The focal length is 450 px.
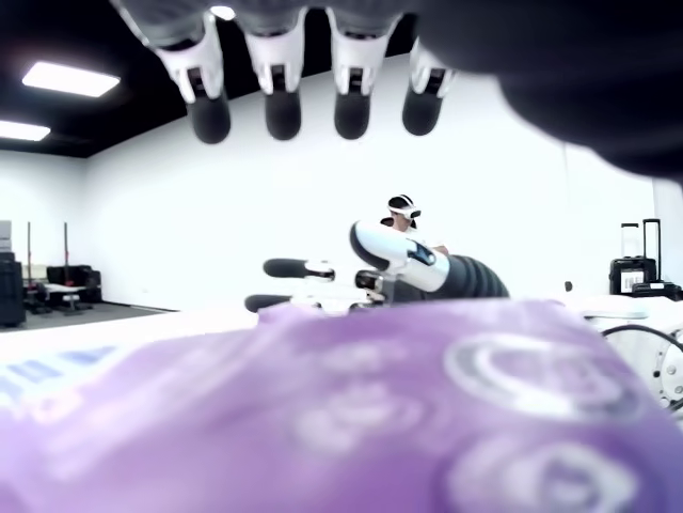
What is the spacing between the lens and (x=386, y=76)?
12.816 feet

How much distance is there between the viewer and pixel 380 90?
12.915 ft

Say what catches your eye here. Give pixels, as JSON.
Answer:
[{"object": "pack", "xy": [320, 416]}]
